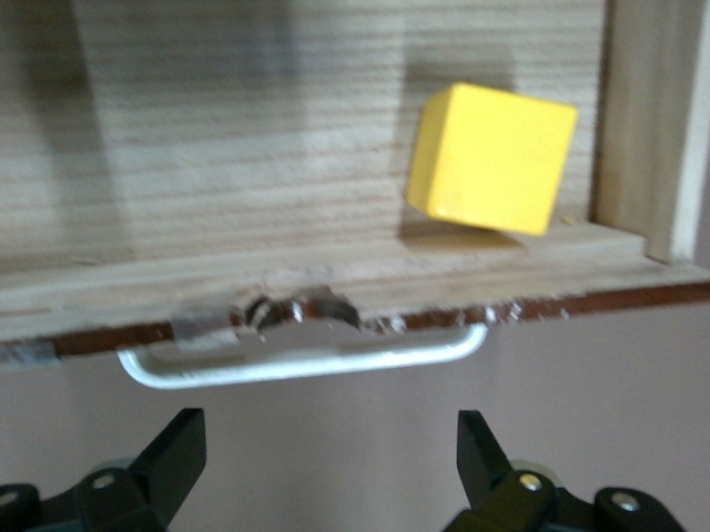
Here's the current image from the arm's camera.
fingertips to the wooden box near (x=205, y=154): 0.135 m
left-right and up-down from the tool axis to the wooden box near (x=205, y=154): left: 0.060 m / up: 0.113 m
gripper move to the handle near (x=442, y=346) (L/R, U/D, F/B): right: 0.049 m / up: 0.024 m / forward: 0.039 m
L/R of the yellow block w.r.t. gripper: right
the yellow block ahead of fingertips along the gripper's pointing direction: 0.006 m
